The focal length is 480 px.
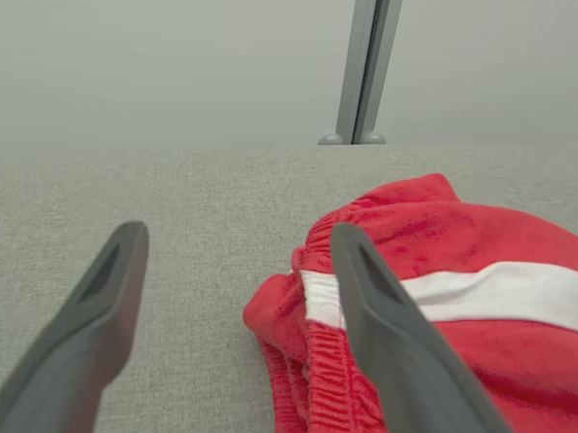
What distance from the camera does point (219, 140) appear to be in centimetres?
72.9

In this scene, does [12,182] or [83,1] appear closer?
[12,182]

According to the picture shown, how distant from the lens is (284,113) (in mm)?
727

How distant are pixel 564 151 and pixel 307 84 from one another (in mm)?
355

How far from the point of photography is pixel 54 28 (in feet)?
1.974

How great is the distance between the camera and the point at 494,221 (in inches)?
8.45

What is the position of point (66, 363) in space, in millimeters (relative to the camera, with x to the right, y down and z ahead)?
(-33, 22, 68)

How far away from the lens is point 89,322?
0.075 meters

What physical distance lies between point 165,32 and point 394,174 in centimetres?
40.6

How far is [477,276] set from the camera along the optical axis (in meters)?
0.195

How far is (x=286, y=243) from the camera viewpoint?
0.306 meters

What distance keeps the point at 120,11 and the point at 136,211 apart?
1.312 ft

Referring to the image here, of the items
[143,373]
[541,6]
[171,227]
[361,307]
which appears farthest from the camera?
[541,6]

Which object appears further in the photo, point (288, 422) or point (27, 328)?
point (27, 328)

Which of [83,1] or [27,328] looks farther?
[83,1]

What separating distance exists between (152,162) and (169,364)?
223mm

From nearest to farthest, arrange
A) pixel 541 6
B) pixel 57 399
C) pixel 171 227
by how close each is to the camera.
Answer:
pixel 57 399 < pixel 171 227 < pixel 541 6

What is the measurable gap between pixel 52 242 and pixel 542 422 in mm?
274

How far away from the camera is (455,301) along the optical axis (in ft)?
0.629

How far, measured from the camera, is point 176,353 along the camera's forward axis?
23.1 cm

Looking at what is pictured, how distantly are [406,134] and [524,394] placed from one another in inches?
25.82

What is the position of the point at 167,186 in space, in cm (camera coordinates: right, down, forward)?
(-9.5, -2.4, 36.5)

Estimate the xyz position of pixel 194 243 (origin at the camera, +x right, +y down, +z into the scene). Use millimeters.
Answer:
(-60, 17, 301)
